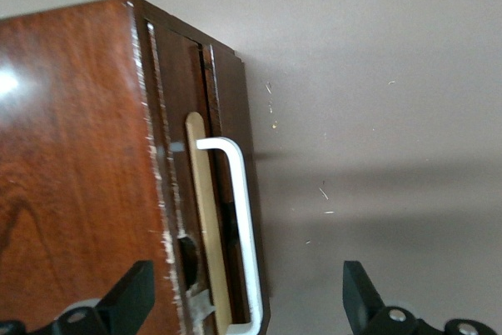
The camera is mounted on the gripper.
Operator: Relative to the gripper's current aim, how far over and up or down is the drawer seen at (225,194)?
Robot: You'd go 0.025 meters left and 0.016 meters up.
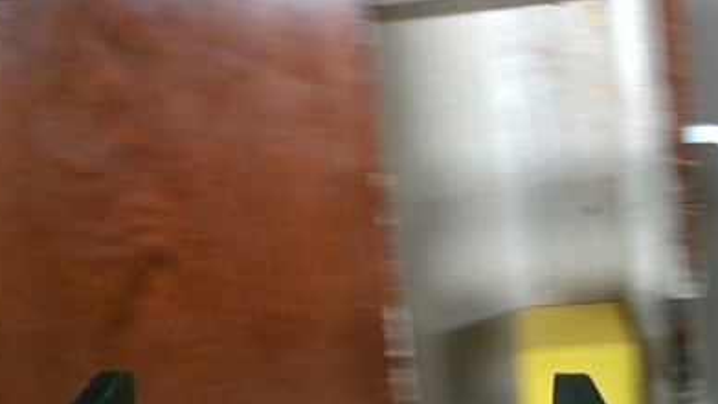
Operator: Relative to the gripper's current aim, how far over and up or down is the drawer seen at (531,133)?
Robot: You'd go 0.076 meters right and 0.042 meters up.
